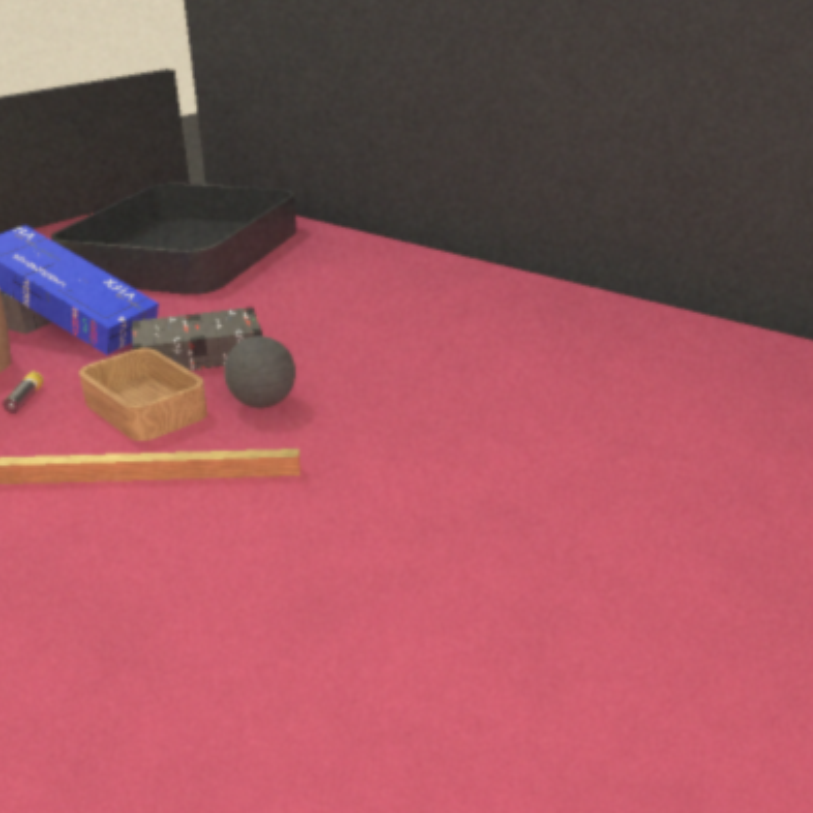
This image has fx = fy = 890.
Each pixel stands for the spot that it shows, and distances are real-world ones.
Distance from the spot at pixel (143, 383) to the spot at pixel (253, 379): 12.4 cm
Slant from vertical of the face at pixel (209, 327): 88°
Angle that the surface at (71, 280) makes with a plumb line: 72°
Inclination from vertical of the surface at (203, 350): 1°
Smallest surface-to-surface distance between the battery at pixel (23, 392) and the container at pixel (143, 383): 4.6 cm
